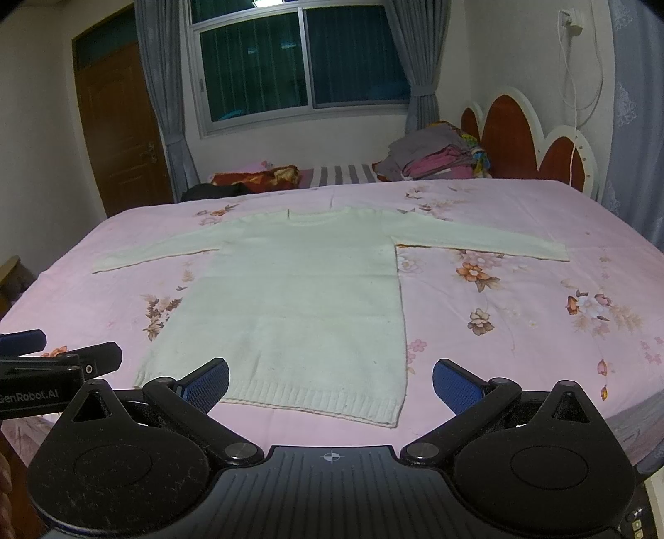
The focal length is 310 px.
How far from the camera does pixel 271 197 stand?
36.20 inches

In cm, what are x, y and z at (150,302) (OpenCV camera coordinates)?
(-36.2, 3.3, 52.7)

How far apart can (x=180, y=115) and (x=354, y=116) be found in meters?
1.380

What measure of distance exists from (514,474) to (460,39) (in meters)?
2.706

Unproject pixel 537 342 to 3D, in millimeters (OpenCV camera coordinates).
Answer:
(290, 81, 367)

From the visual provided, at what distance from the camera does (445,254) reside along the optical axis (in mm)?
577

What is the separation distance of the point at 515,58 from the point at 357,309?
182.7 centimetres

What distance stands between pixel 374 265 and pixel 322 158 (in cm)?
199.2

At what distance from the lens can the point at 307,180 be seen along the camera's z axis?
204.1 centimetres

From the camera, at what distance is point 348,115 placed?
6.968 ft

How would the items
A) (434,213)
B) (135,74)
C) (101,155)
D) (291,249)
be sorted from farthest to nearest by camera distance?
(101,155) → (135,74) → (434,213) → (291,249)

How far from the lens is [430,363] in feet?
1.214

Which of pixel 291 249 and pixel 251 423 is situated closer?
pixel 251 423

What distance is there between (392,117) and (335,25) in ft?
2.949

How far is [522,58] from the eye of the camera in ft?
3.653

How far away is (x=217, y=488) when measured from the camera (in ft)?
0.144

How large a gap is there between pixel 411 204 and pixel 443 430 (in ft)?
2.617

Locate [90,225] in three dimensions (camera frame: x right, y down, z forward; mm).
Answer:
(-2397, -587, 2289)

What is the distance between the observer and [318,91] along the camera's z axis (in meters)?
2.050

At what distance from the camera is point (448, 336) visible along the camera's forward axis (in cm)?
40.6

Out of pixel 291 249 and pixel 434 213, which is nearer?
pixel 291 249

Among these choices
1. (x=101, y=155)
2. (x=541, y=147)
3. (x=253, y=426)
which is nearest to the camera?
(x=253, y=426)

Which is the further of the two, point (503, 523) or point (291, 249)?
point (291, 249)
